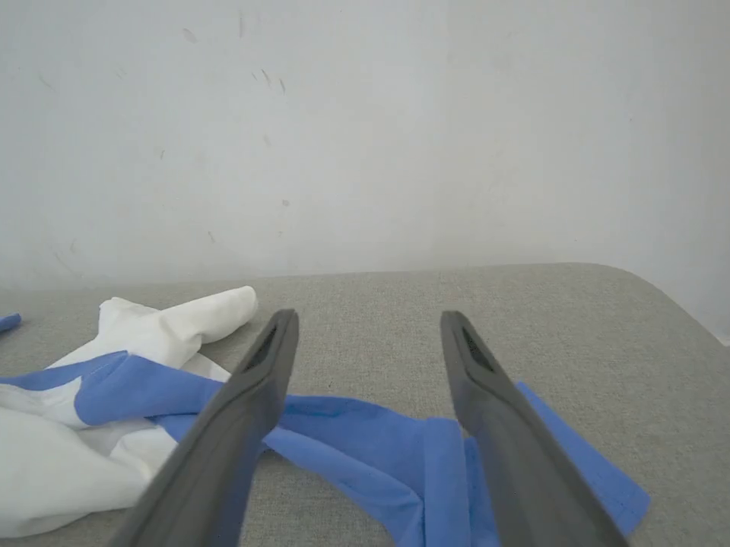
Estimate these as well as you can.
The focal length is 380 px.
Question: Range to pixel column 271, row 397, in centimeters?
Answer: 8.5

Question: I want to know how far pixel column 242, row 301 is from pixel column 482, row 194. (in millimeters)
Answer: 364

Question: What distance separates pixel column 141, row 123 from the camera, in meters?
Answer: 0.485

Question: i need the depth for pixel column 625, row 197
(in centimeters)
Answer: 53.4

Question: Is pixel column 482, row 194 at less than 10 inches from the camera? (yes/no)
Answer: No

